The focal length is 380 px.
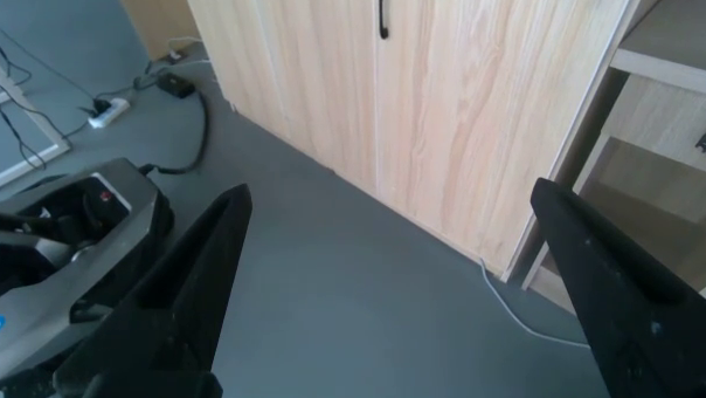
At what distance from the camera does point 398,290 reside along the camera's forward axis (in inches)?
40.51

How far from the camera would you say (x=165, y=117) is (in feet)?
4.89

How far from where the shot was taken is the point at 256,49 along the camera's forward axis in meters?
1.12

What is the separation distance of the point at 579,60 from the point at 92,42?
83.68 inches

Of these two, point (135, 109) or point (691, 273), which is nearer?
point (691, 273)

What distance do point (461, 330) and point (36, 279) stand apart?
107.0cm

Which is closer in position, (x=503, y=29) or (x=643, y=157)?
(x=503, y=29)

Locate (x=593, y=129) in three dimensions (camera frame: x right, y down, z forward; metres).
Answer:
(0.425, -0.122, 0.686)

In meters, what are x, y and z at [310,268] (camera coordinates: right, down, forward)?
(-0.117, 0.195, 1.077)

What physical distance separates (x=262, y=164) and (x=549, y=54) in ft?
3.10

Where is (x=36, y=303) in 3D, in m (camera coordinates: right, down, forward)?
(-0.697, 0.231, 0.855)

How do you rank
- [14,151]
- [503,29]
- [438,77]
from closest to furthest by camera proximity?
[503,29] < [438,77] < [14,151]

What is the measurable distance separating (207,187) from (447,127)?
32.01 inches

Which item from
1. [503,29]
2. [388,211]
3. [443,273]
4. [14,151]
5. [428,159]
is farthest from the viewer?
[14,151]

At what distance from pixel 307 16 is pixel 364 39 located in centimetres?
16.7

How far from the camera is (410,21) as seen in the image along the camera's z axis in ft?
2.41

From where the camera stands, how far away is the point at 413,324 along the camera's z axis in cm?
97.3

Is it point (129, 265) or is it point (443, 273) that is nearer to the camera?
point (129, 265)

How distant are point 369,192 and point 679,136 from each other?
73.5 centimetres

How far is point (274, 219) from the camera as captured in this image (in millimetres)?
1183

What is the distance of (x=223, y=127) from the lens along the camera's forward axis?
4.734ft

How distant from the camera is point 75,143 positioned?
1429 millimetres

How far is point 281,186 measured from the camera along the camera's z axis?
126.0cm
